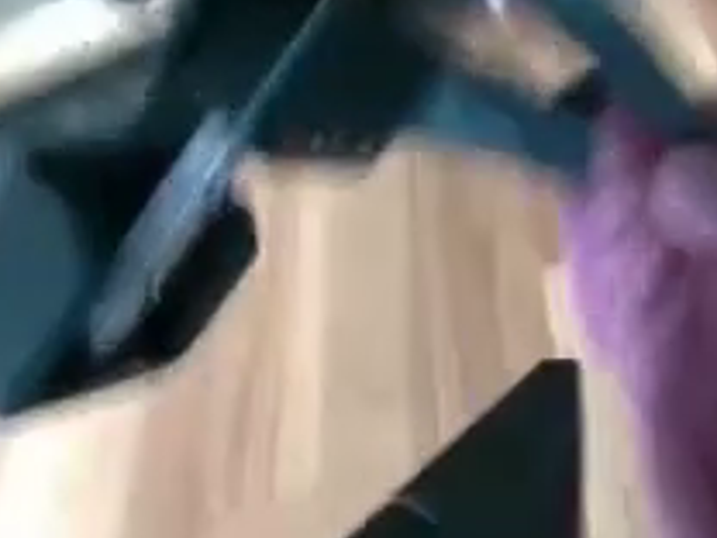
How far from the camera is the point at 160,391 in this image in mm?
473

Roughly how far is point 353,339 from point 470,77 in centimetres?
26.4

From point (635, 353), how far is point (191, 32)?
8.4cm

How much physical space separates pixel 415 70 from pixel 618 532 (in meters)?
0.194

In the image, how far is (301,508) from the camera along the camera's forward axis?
1.292ft

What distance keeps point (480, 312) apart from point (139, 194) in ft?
0.772

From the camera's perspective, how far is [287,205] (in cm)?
52.1

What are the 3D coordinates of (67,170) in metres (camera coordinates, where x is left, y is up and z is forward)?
(0.045, 0.016, 0.192)

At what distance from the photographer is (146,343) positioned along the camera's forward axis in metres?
0.219

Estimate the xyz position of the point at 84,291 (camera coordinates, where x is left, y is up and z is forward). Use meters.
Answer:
(0.041, -0.003, 0.187)

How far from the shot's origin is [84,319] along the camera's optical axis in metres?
0.190

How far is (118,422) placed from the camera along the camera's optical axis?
18.60 inches

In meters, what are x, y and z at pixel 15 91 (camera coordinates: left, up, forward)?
(0.193, 0.104, 0.695)

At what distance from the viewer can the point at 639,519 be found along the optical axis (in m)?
0.324

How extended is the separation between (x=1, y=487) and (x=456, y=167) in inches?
8.69

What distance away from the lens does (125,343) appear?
0.210m

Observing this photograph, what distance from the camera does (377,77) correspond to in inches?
7.02
